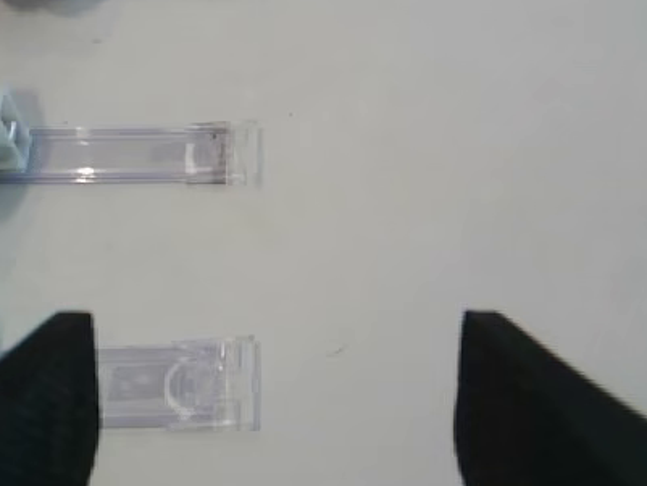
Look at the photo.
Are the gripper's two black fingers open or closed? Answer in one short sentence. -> The gripper's fingers are open.
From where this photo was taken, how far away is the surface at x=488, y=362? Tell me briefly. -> Its depth is about 10.9 cm.
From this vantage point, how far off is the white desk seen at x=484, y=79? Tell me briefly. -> 42.3 cm.
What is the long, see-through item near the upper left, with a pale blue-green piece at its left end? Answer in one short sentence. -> It is a clear plastic strip or holder with raised edges, though its exact use isn't clear.
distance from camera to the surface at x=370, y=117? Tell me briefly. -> It's 40.0 cm away.
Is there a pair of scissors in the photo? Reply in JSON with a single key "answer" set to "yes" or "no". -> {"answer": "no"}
